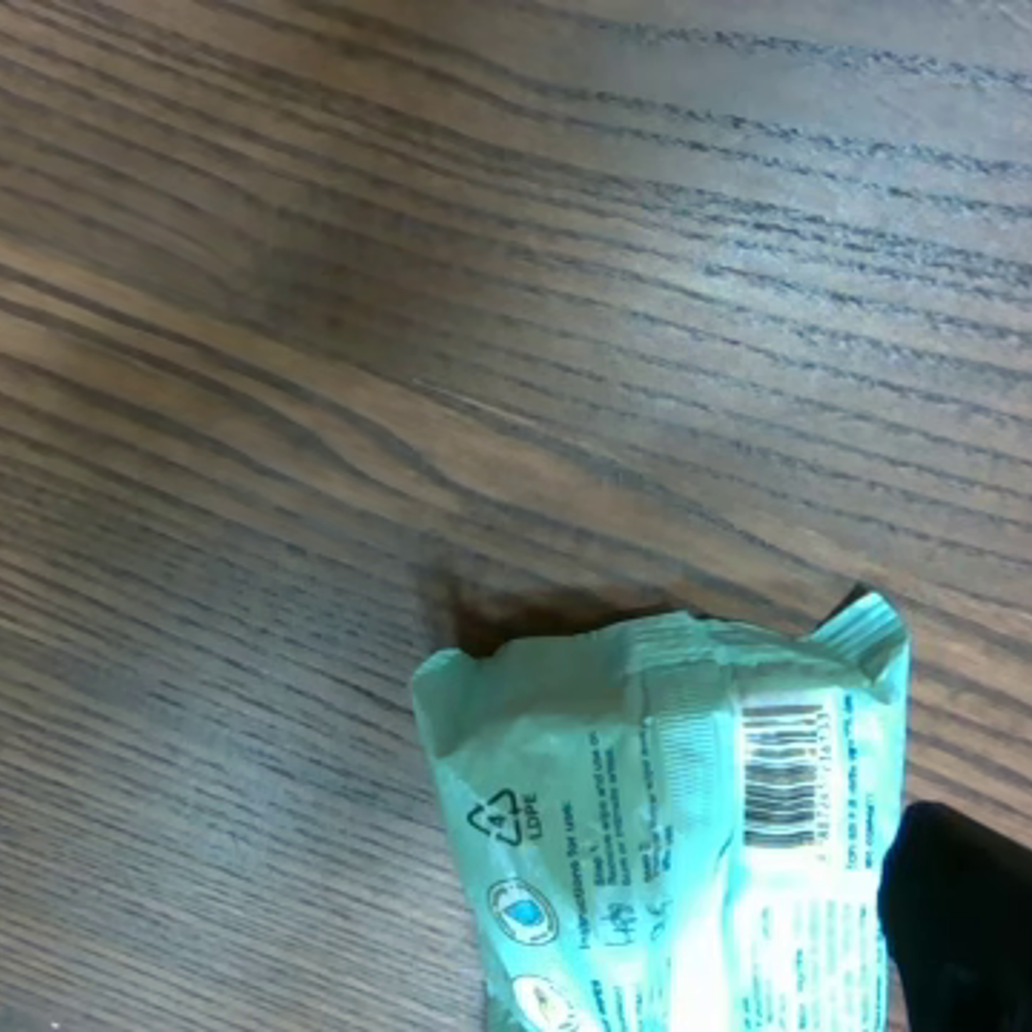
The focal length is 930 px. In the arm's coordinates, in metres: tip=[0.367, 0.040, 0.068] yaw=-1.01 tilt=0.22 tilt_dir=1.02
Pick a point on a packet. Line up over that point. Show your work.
Packet: at (663, 749)
Where the gripper would land: (453, 597)
Offset right in the image ≈ 0.036 m
Offset up in the image ≈ -0.018 m
Image right, in the arm's axes = (cos(yaw), sin(yaw)) = (cos(-1.01), sin(-1.01)) = (0.532, -0.847)
Image up, in the arm's axes = (-sin(yaw), cos(yaw)) = (0.847, 0.532)
Move = offset right * image right + offset up * image up = 0.036 * (0.532, -0.847) + (-0.018) * (0.847, 0.532) = (0.004, -0.040) m
Goal = tip + move = (0.367, 0.040) + (0.004, -0.040) = (0.371, 0.000) m
Distance to move = sqrt(0.004^2 + (-0.040)^2) = 0.040 m
Lined up before moving (within 0.02 m)? 0.040 >= 0.02, so no
